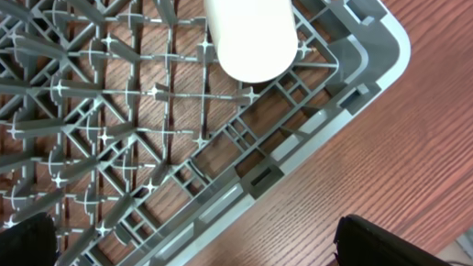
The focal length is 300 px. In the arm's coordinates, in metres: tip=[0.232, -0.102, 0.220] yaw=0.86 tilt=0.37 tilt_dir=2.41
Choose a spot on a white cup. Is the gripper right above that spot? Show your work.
White cup: at (247, 1)
Spot straight below the gripper: (195, 141)
Gap right in the picture: about 0.035 m
Gap up in the picture: about 0.114 m
Picture right, in the arm's axes = (cos(yaw), sin(yaw)) = (cos(0.86), sin(0.86)) = (0.652, 0.758)
Picture up, in the arm's axes = (-sin(yaw), cos(yaw)) = (-0.758, 0.652)
Move = gap right * picture right + gap up * picture up = 0.035 * (0.652, 0.758) + 0.114 * (-0.758, 0.652) = (-0.064, 0.101) m
Target = tip + move = (0.232, -0.102) + (-0.064, 0.101) = (0.168, -0.001) m
Length of the move = sqrt((-0.064)^2 + 0.101^2) = 0.120 m
Lined up (within 0.02 m)? 0.120 >= 0.02, so no
